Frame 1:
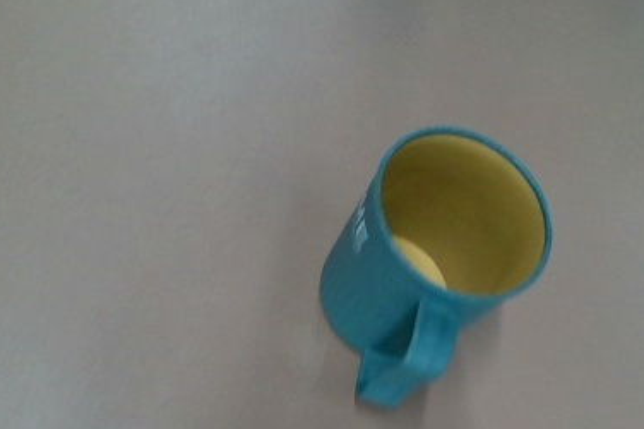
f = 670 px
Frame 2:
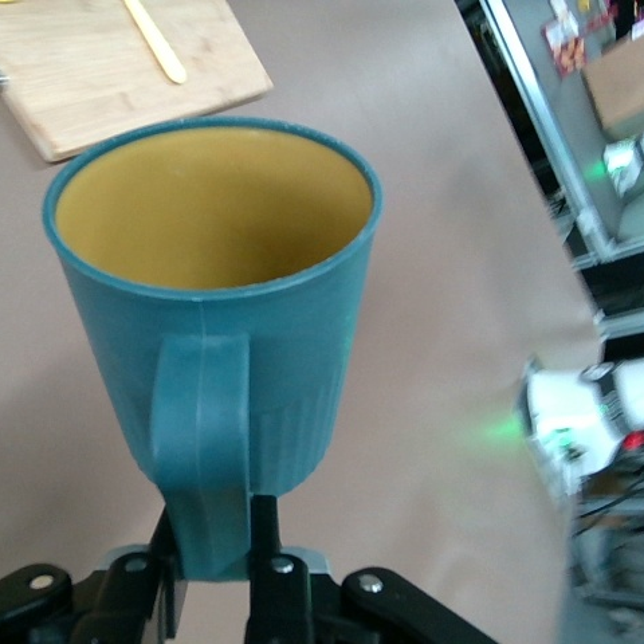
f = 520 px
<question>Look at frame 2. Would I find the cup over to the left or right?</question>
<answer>left</answer>
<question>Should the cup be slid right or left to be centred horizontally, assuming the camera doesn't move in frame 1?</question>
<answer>left</answer>
